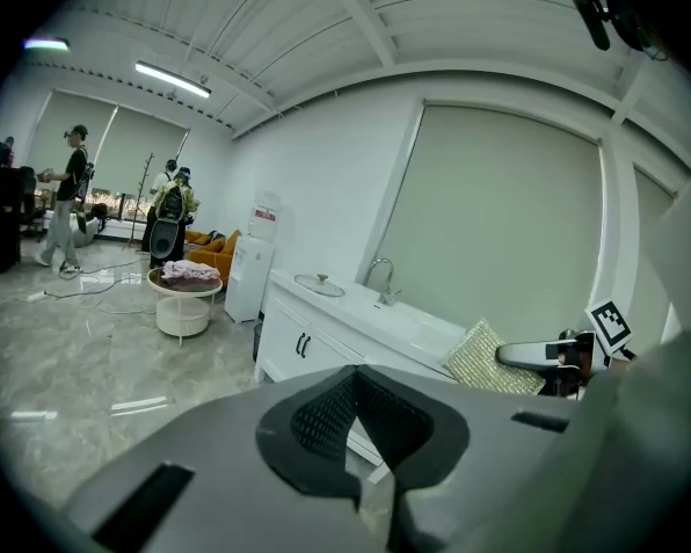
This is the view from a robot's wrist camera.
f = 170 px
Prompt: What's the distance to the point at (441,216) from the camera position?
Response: 109.7 centimeters.

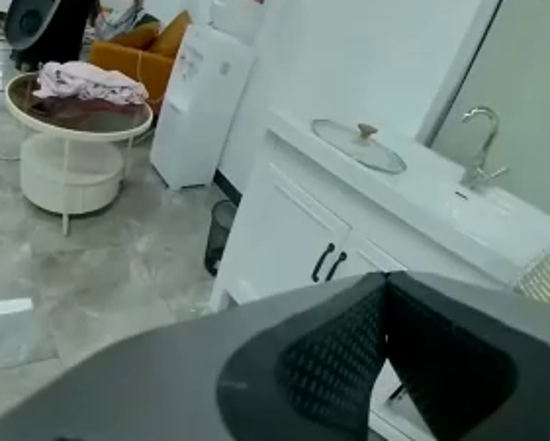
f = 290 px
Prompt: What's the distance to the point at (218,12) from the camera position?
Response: 130.0 centimeters.

